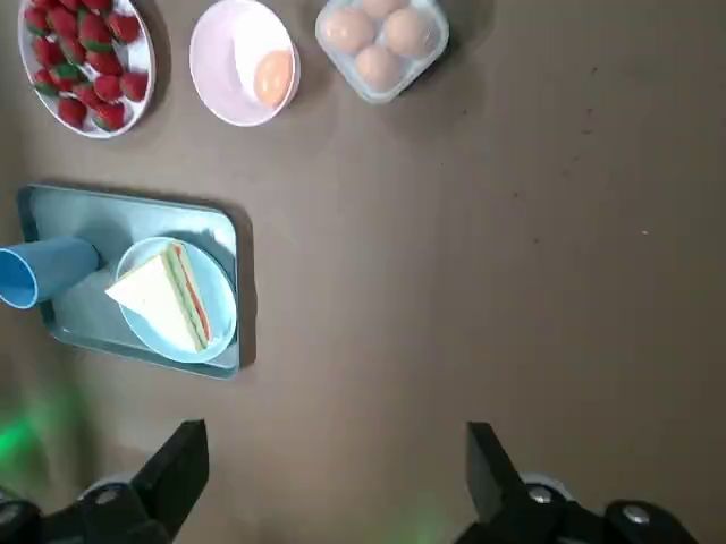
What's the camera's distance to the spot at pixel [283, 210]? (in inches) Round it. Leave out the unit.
21
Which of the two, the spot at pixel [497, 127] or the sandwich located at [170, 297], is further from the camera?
sandwich located at [170, 297]
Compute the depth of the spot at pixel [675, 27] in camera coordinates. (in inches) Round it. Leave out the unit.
15
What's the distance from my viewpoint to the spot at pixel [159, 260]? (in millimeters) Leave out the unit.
525
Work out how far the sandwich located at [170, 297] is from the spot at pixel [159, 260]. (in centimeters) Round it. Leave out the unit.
5
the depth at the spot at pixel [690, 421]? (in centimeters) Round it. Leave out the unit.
50
